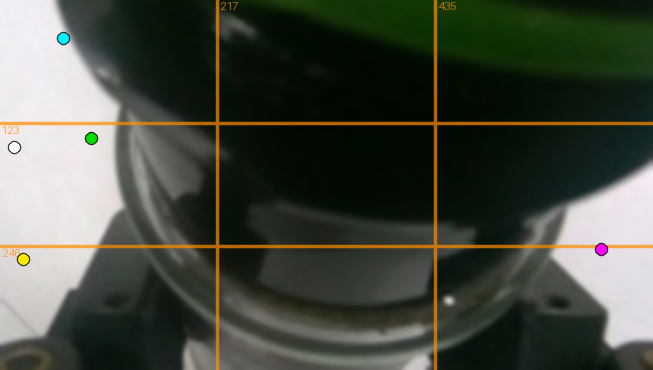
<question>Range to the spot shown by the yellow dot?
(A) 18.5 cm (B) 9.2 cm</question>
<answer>A</answer>
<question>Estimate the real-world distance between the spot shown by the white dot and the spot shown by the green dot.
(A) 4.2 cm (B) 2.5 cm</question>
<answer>B</answer>
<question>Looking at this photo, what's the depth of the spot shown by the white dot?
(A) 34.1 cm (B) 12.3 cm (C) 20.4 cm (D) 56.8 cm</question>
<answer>C</answer>
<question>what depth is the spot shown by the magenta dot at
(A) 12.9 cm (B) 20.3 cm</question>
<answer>B</answer>
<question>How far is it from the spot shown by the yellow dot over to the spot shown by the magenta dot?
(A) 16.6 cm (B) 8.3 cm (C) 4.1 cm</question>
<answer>A</answer>
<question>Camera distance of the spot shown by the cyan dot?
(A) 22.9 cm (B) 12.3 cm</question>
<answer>A</answer>
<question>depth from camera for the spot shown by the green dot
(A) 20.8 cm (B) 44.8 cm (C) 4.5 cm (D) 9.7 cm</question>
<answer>A</answer>
